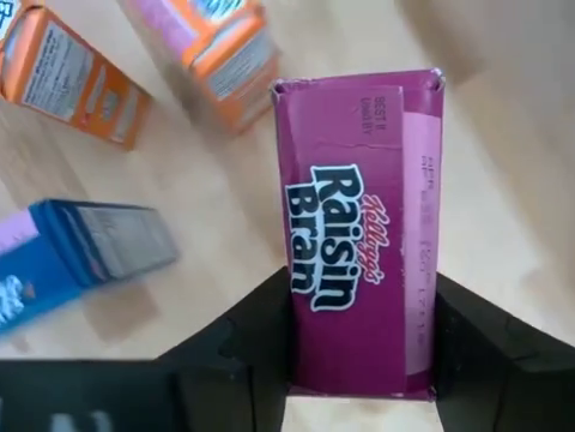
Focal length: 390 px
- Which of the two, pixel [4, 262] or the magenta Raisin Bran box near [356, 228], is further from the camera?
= pixel [4, 262]
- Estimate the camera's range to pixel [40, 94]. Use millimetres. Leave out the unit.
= 178
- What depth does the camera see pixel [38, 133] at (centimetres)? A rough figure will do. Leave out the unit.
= 29
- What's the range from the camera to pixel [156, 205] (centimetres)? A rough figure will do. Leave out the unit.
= 29
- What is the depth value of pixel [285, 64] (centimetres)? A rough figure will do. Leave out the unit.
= 28
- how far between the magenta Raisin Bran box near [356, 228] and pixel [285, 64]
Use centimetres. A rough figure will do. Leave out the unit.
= 23
